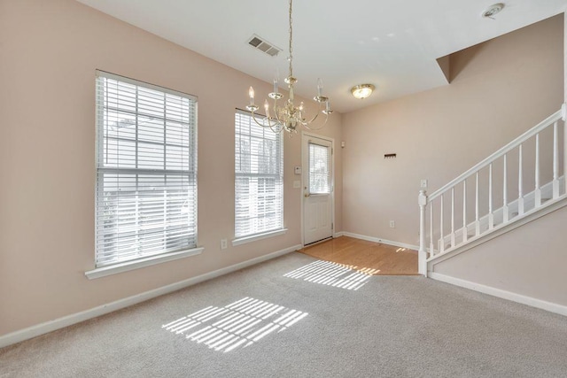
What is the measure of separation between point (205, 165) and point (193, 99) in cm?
78

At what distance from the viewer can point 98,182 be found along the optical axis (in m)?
2.06

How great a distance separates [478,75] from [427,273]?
2.94m

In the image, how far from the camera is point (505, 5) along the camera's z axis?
2.00 m

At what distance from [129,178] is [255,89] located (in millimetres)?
2007

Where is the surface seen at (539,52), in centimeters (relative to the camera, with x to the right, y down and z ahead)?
(324, -172, 286)

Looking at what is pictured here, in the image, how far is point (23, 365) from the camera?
4.87ft

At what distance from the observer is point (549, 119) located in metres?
2.13

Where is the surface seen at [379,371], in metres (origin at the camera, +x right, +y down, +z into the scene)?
(0.60, 1.14, 1.41)

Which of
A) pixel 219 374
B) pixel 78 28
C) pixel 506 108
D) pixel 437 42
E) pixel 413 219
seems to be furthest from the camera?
pixel 413 219

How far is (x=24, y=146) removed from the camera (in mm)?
1727

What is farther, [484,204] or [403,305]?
[484,204]

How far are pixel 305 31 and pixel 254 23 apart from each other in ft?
1.68

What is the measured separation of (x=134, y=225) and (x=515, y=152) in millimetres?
4694

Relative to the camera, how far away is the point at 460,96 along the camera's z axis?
3436 millimetres

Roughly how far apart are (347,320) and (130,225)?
2.21m

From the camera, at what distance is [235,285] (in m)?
2.62

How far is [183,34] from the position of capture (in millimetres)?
2369

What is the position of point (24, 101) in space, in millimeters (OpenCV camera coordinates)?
(-1978, -669, 1728)

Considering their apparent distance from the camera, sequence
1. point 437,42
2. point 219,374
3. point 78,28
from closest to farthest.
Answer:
1. point 219,374
2. point 78,28
3. point 437,42

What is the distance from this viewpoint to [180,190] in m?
2.58

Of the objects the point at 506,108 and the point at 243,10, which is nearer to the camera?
the point at 243,10
